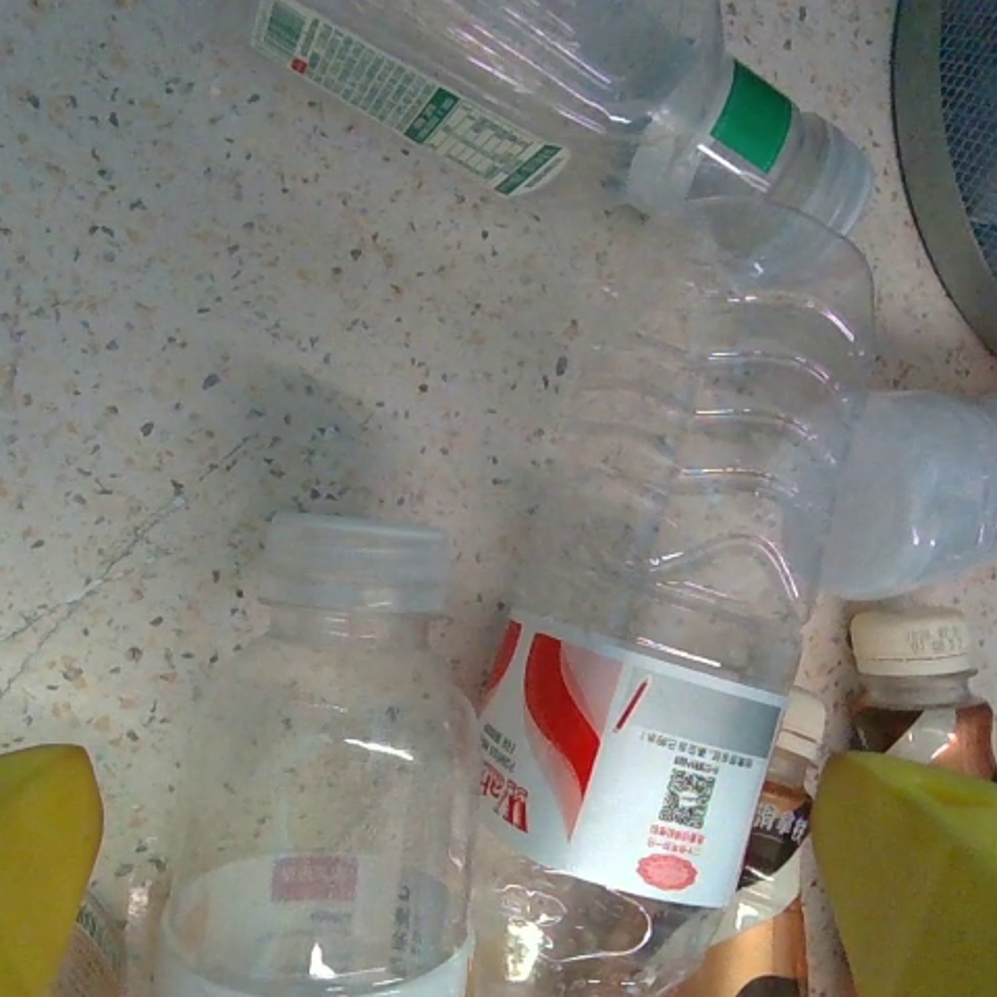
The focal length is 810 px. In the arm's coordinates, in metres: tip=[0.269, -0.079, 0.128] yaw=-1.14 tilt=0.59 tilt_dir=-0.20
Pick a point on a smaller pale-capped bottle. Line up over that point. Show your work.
Smaller pale-capped bottle: at (329, 790)
Going straight down, the gripper lands at: (318, 665)
Gap right in the picture: about 0.001 m
Gap up in the picture: about -0.022 m
Picture right, in the arm's axes = (cos(yaw), sin(yaw)) = (cos(-1.14), sin(-1.14)) = (0.418, -0.909)
Picture up, in the arm's axes = (-sin(yaw), cos(yaw)) = (0.909, 0.418)
Move = gap right * picture right + gap up * picture up = 0.001 * (0.418, -0.909) + (-0.022) * (0.909, 0.418) = (-0.020, -0.010) m
Goal = tip + move = (0.269, -0.079) + (-0.020, -0.010) = (0.249, -0.089) m
Distance to move = sqrt((-0.020)^2 + (-0.010)^2) = 0.022 m
Already lined up (within 0.02 m)? 0.022 >= 0.02, so no
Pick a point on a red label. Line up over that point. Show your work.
Red label: at (661, 728)
Going straight down, the gripper lands at: (318, 665)
Gap right in the picture: about 0.068 m
Gap up in the picture: about -0.014 m
Picture right, in the arm's axes = (cos(yaw), sin(yaw)) = (cos(-1.14), sin(-1.14)) = (0.418, -0.909)
Picture up, in the arm's axes = (-sin(yaw), cos(yaw)) = (0.909, 0.418)
Move = gap right * picture right + gap up * picture up = 0.068 * (0.418, -0.909) + (-0.014) * (0.909, 0.418) = (0.016, -0.068) m
Goal = tip + move = (0.269, -0.079) + (0.016, -0.068) = (0.285, -0.147) m
Distance to move = sqrt(0.016^2 + (-0.068)^2) = 0.070 m
Already lined up (within 0.02 m)? 0.070 >= 0.02, so no
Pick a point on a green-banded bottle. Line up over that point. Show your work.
Green-banded bottle: at (609, 84)
Going straight down, the gripper lands at: (318, 665)
Gap right in the picture: about 0.060 m
Gap up in the picture: about 0.122 m
Picture right, in the arm's axes = (cos(yaw), sin(yaw)) = (cos(-1.14), sin(-1.14)) = (0.418, -0.909)
Picture up, in the arm's axes = (-sin(yaw), cos(yaw)) = (0.909, 0.418)
Move = gap right * picture right + gap up * picture up = 0.060 * (0.418, -0.909) + 0.122 * (0.909, 0.418) = (0.136, -0.004) m
Goal = tip + move = (0.269, -0.079) + (0.136, -0.004) = (0.405, -0.083) m
Distance to move = sqrt(0.136^2 + (-0.004)^2) = 0.136 m
Already lined up (within 0.02 m)? 0.136 >= 0.02, so no
